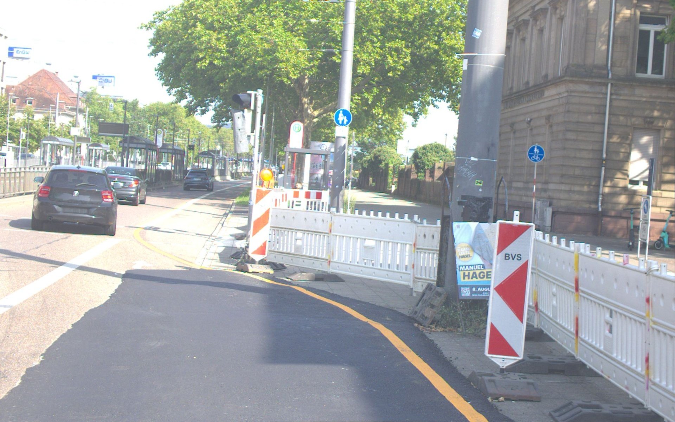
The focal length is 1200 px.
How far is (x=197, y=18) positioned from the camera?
199 feet

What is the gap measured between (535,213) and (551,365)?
1483 inches

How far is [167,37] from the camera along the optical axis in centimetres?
6176

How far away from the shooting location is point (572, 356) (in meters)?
11.3

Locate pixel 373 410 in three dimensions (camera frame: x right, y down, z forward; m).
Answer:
(0.25, 1.32, 7.84)

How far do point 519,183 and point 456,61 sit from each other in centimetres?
1243

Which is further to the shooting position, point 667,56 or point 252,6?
point 252,6

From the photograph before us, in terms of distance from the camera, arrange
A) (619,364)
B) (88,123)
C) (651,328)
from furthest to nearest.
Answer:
(88,123) > (619,364) > (651,328)

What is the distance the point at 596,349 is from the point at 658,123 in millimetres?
32853

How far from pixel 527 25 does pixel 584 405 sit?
1725 inches

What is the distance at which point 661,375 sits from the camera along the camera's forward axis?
8071mm

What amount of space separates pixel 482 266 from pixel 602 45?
98.9ft

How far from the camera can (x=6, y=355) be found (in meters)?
10.3

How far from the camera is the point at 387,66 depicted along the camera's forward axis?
61869 mm

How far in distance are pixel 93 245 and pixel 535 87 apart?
94.7 feet

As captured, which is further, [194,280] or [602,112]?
[602,112]

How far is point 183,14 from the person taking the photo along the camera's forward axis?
6162 cm

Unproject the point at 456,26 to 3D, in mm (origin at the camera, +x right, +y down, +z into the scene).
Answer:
(5977, -8830, 59581)

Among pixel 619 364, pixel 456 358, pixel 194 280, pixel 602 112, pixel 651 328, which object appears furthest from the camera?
pixel 602 112

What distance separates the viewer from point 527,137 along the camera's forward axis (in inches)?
1960

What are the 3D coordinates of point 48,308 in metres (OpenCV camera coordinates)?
(-3.15, 1.11, 13.24)

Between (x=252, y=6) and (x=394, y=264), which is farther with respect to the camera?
(x=252, y=6)

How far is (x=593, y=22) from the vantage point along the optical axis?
1618 inches
